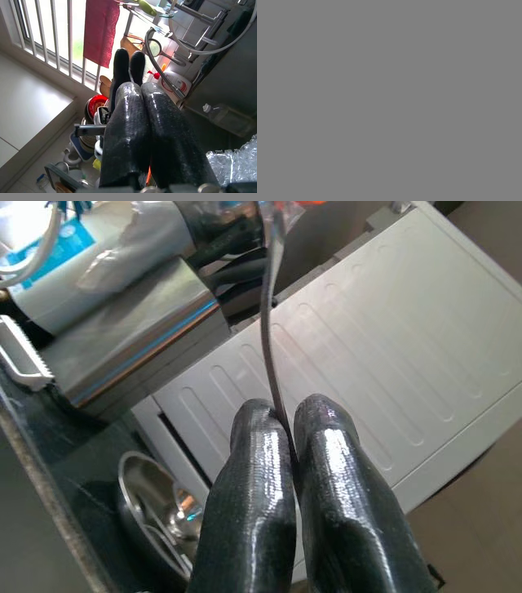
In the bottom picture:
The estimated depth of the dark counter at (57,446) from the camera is 31.6 cm.
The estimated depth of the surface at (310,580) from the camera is 6.2 cm.
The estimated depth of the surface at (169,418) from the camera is 67.7 cm.
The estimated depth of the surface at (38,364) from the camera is 34.1 cm.
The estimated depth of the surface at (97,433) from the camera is 42.4 cm.
